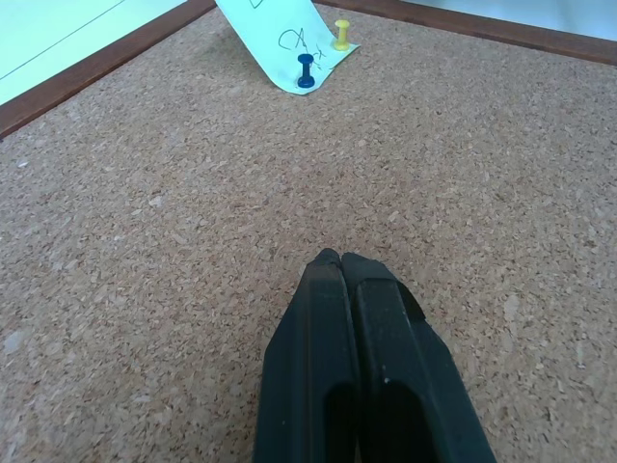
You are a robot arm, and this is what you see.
The yellow pushpin seen at (341, 40) and the blue pushpin seen at (305, 73) sit about 36 millimetres from each other.
The camera sees the yellow pushpin seen at (341, 40) at a depth of 181 millimetres.
Of pixel (75, 163) and pixel (474, 216), the one in front from the camera's view is pixel (474, 216).
The estimated depth of pixel (502, 379) from the camera is 89 millimetres.
Relative to the camera, the blue pushpin seen at (305, 73) sits at a depth of 161 millimetres.
